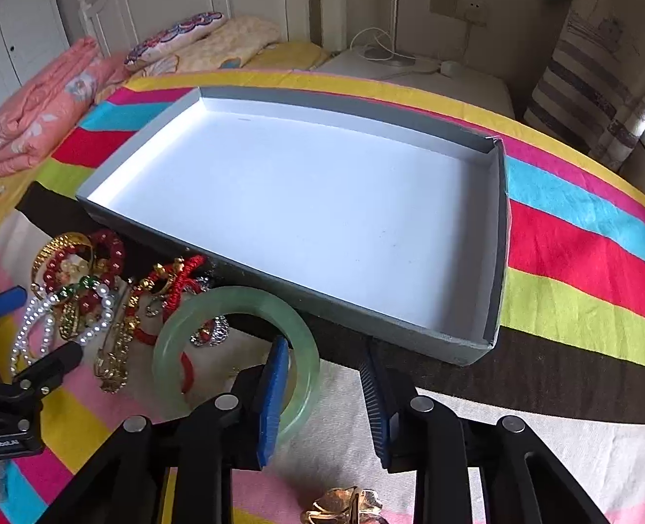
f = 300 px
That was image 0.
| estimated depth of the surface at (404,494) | 11 cm |
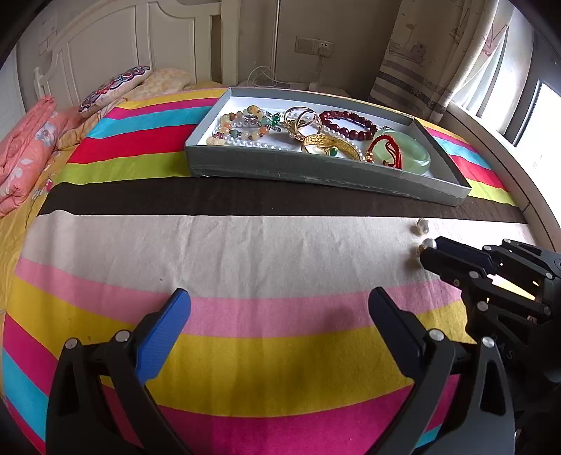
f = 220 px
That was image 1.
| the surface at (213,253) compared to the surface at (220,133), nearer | The surface at (213,253) |
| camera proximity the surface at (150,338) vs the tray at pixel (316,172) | The surface at (150,338) |
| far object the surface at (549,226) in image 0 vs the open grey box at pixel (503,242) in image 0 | The surface at (549,226) in image 0 |
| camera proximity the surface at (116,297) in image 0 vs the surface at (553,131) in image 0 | The surface at (116,297) in image 0 |
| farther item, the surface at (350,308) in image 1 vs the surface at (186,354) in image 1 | The surface at (350,308) in image 1 |
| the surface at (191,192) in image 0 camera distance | 21 cm |
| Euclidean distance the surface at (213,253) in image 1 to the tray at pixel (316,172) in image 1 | 10 cm |
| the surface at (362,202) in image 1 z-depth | 17 cm |
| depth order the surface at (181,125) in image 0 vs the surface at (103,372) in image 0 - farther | The surface at (181,125) in image 0 |
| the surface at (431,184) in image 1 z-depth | 16 cm |
